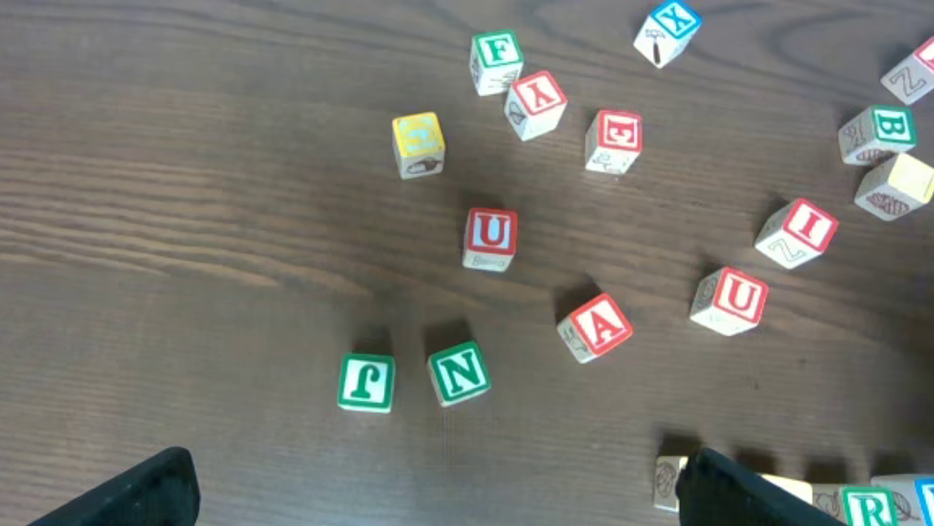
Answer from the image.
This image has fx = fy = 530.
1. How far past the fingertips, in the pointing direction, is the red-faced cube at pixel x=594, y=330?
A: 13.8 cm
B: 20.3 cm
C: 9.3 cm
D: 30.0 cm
B
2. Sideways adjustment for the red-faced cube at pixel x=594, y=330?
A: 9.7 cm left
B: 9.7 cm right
B
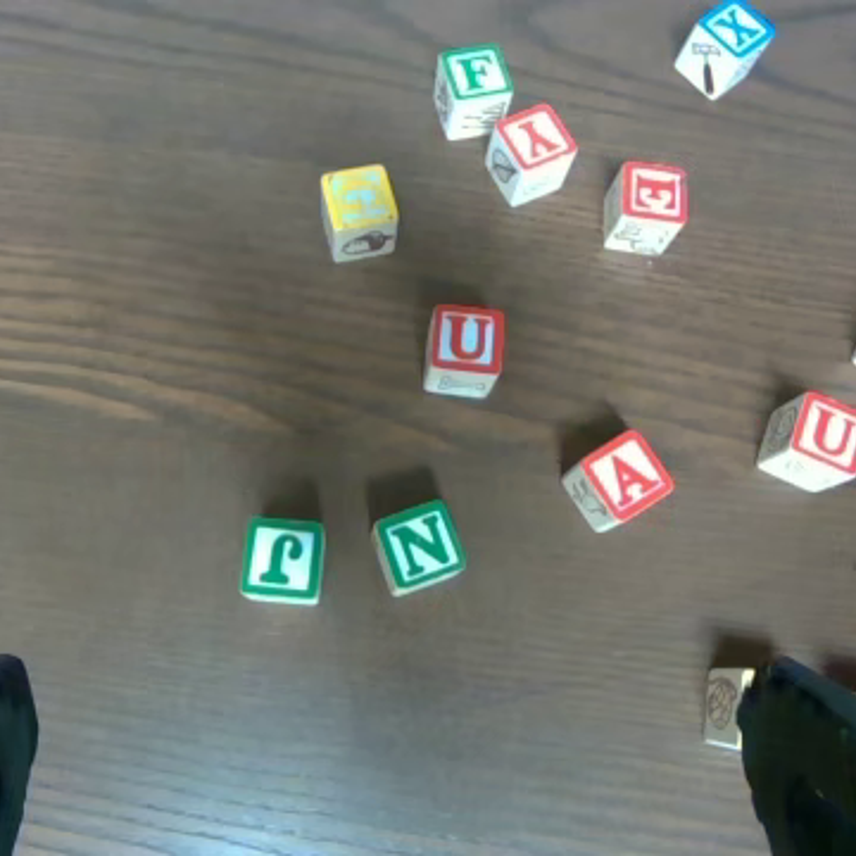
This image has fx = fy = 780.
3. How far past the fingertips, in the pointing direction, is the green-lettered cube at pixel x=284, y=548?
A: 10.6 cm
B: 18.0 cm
B
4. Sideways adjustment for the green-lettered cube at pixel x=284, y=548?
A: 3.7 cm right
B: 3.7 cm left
B
